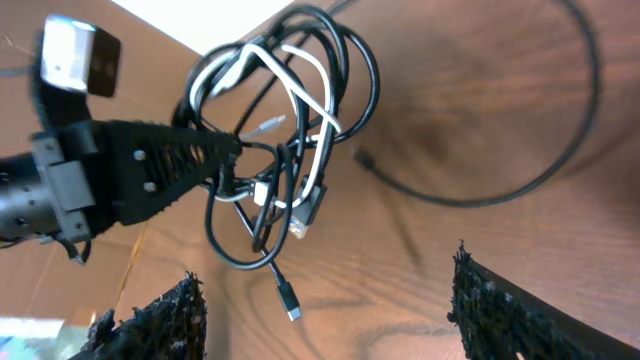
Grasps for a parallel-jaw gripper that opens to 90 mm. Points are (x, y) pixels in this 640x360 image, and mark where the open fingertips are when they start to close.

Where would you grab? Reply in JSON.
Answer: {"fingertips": [[275, 144], [278, 113]]}

